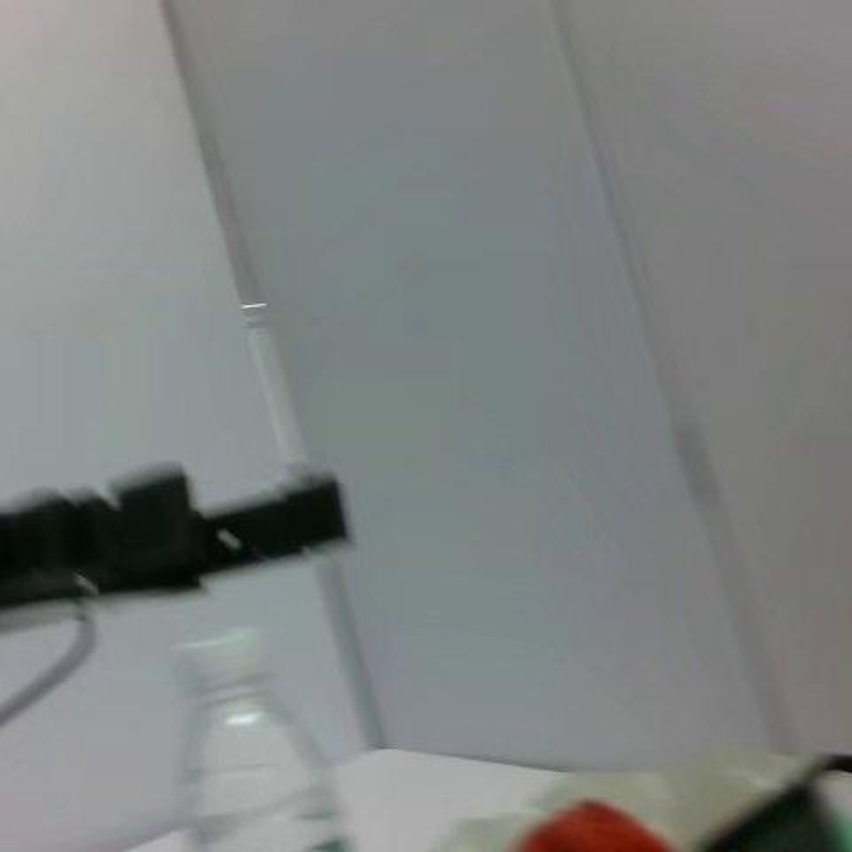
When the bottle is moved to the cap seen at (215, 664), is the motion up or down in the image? up
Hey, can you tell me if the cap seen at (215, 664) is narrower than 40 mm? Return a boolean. true
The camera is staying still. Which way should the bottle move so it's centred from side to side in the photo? right
